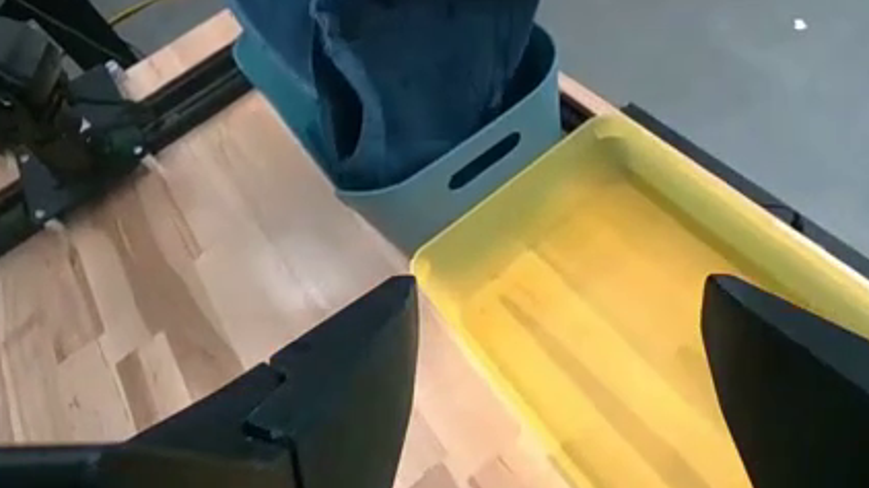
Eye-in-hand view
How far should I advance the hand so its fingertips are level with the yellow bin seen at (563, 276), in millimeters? 345 mm
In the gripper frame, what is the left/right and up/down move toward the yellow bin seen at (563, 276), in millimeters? 28 mm right; 180 mm down
